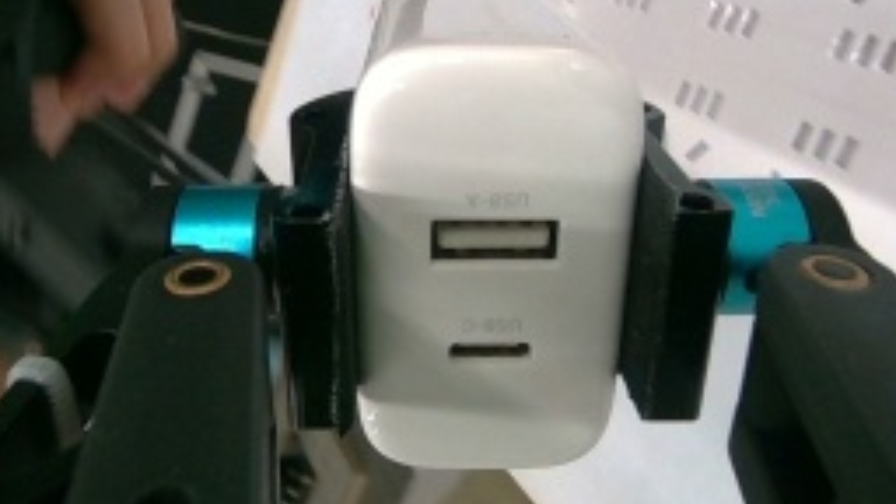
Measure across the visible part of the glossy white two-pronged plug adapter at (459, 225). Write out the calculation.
Real size ≈ 3.1 cm
Opposite edges: (358, 225), (628, 225)
Apparent size = 628 - 358 = 270 px
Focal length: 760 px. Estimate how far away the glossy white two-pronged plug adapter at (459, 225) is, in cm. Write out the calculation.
Depth = focal length * real size / apparent size = 760 * 3.1 / 270 = 8.7 cm
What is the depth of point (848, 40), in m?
0.191
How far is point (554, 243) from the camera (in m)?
0.089
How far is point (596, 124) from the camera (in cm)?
8.5
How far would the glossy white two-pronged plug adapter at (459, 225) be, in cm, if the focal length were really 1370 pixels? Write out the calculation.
Depth = focal length * real size / apparent size = 1370 * 3.1 / 270 = 15.7 cm
